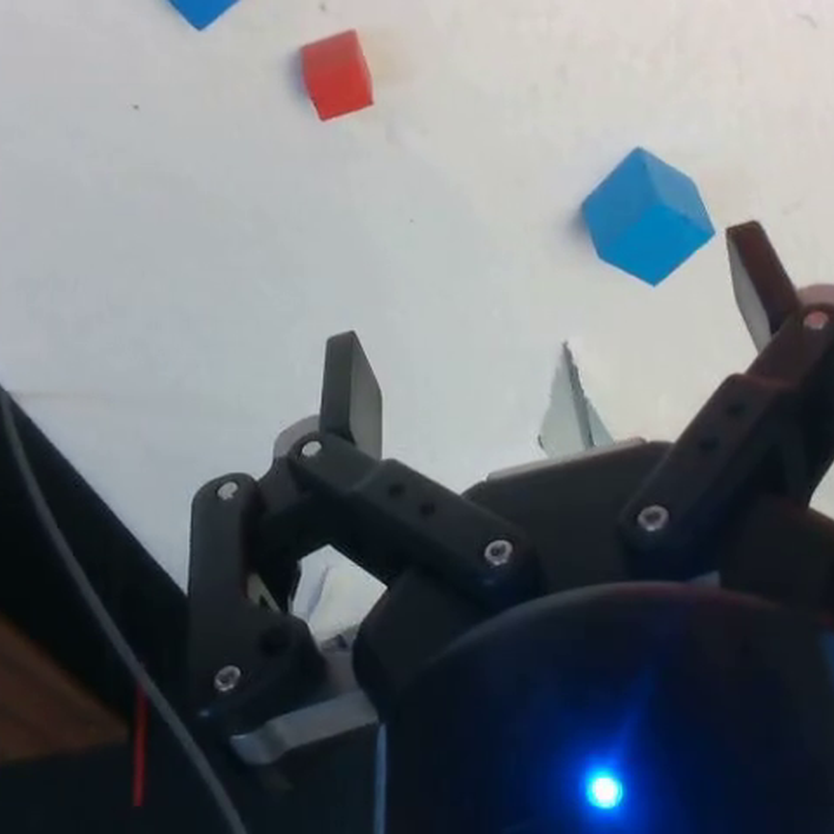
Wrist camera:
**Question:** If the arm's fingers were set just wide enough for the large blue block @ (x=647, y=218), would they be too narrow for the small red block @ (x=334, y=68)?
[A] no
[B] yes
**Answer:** [A] no

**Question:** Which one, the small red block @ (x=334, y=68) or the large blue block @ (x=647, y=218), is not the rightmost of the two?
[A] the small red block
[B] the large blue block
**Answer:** [A] the small red block

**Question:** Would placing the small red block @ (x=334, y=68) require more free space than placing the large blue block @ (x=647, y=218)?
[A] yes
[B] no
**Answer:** [B] no

